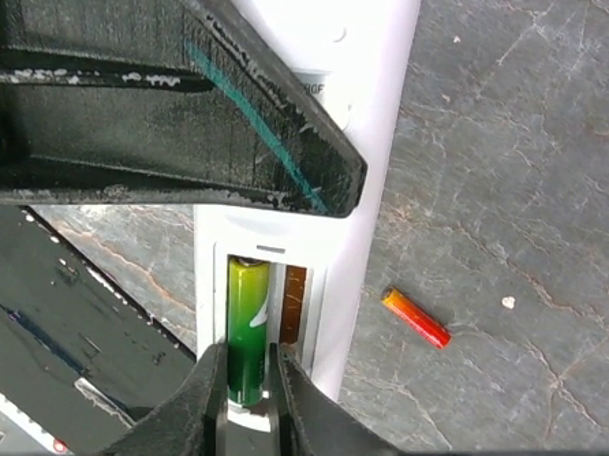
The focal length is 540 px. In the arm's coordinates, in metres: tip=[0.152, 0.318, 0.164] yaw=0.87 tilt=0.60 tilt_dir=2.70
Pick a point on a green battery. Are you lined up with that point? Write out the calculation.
Green battery: pixel (249, 273)
Where the gripper would land if lowered vertically: (246, 352)
Error right in the image ~ 0.003 m
Error up in the image ~ 0.026 m
Image right, in the arm's axes = (cos(yaw), sin(yaw)) = (cos(0.87), sin(0.87)) = (0.645, 0.764)
Image up, in the arm's axes = (-sin(yaw), cos(yaw)) = (-0.764, 0.645)
Move = error right * image right + error up * image up = 0.003 * (0.645, 0.764) + 0.026 * (-0.764, 0.645) = (-0.018, 0.019) m
New position = tip + move = (0.152, 0.318) + (-0.018, 0.019) = (0.134, 0.337) m
Length of the move = sqrt((-0.018)**2 + 0.019**2) = 0.026 m
Lined up (within 0.02 m)? 0.026 >= 0.02, so no
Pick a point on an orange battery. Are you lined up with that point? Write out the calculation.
Orange battery: pixel (395, 301)
Where the gripper would land if lowered vertically: (246, 352)
Error right in the image ~ 0.055 m
Error up in the image ~ -0.030 m (as if seen from straight overhead; perspective puts the point's pixel above the landing spot)
Image right, in the arm's axes = (cos(yaw), sin(yaw)) = (cos(0.87), sin(0.87)) = (0.645, 0.764)
Image up, in the arm's axes = (-sin(yaw), cos(yaw)) = (-0.764, 0.645)
Move = error right * image right + error up * image up = 0.055 * (0.645, 0.764) + (-0.030) * (-0.764, 0.645) = (0.058, 0.023) m
New position = tip + move = (0.152, 0.318) + (0.058, 0.023) = (0.210, 0.341) m
Length of the move = sqrt(0.058**2 + 0.023**2) = 0.062 m
Lined up (within 0.02 m)? 0.062 >= 0.02, so no
